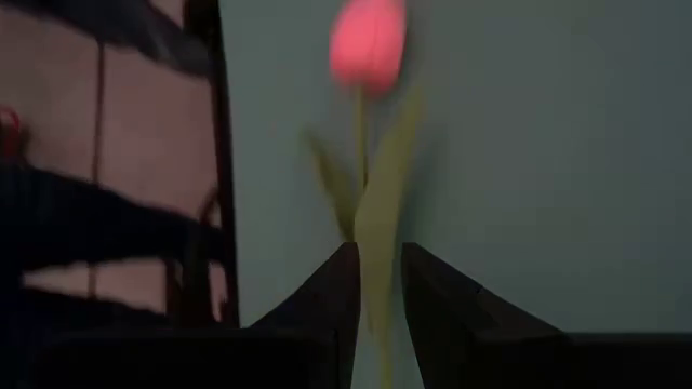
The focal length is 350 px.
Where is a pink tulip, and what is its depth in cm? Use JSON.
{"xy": [368, 49], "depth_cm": 14.8}
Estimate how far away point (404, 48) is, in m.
0.169
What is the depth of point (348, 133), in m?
0.176
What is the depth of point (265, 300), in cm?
17.8
